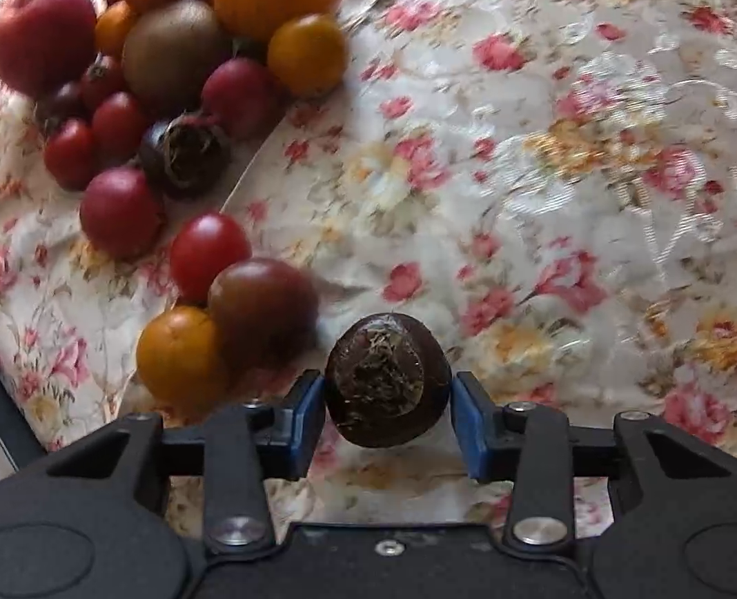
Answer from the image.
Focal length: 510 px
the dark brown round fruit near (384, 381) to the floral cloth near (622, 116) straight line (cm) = 15.3
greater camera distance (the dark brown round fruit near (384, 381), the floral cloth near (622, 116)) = floral cloth
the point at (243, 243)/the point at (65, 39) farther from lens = point at (65, 39)
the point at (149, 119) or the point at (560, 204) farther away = point at (149, 119)
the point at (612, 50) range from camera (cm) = 20.0
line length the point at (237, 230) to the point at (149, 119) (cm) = 9.3
